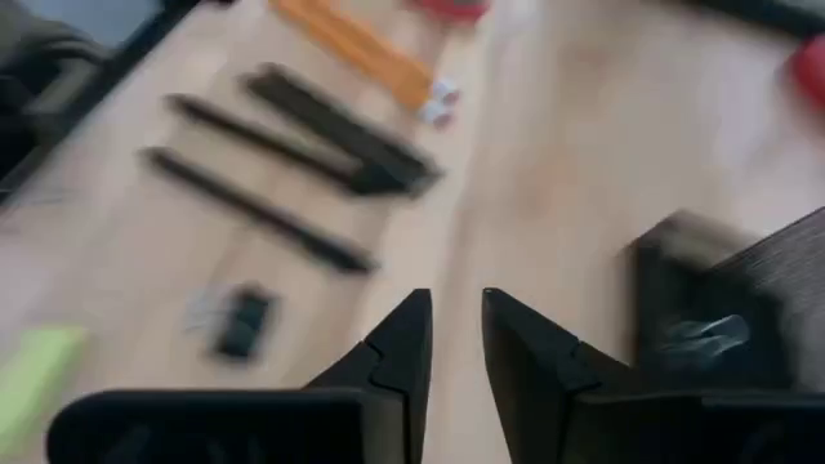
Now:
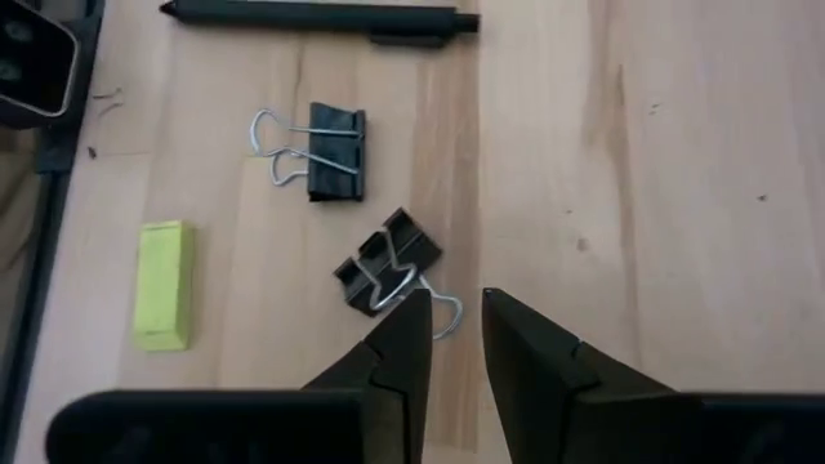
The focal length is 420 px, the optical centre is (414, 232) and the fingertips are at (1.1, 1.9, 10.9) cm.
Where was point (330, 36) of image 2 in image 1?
[274, 230]
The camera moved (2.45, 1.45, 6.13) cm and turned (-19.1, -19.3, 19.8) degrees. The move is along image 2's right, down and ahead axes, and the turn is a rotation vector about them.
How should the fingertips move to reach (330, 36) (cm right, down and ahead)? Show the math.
In image 1: (274, 230)
Lens distortion: small
Without the rotation = (274, 230) rotated by (19.1, 19.3, -19.8) degrees = (399, 114)
Parallax in y = 114 - 36 = 78 px
Pixels from centre = 114 - 232 = -118 px
Depth = (focal length * move down - pixels from centre * move ahead) / parallax = (420 * 1.45 - (-118) * 6.13) / 78 = (609 - (-723.34)) / 78 = 1332.34 / 78 = 17.1 cm
Right of the camera = (x - centre x) * depth / focal length = (330 - 414) * 17.1 / 420 = -3.4 cm
Down from the camera = (y - centre y) * depth / focal length = (36 - 232) * 17.1 / 420 = -8.0 cm
Offset = (right, down, depth) - fingertips = (-3.4, -8.0, 17.1) - (1.1, 1.9, 10.9) = (-4.5, -9.9, 6.2) cm
Between the fingers? no
